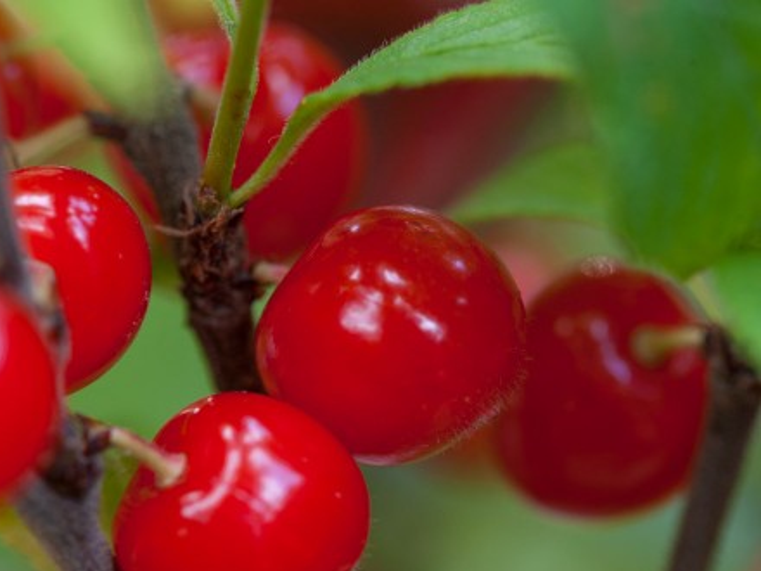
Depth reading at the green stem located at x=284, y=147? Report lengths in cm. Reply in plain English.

I'd say 10.5 centimetres.

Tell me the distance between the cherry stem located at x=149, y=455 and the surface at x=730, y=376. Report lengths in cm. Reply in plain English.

The distance is about 3.8 centimetres.

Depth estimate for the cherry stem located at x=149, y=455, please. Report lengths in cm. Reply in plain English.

Estimated at 10.1 centimetres.

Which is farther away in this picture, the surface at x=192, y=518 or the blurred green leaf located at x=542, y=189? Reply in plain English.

The blurred green leaf located at x=542, y=189 is further away.

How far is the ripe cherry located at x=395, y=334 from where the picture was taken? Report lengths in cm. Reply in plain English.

I'd estimate 11.1 centimetres.

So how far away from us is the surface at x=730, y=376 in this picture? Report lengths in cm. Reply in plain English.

Looks like 12.3 centimetres.

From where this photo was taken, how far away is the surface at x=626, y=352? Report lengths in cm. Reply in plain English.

Looks like 14.2 centimetres.

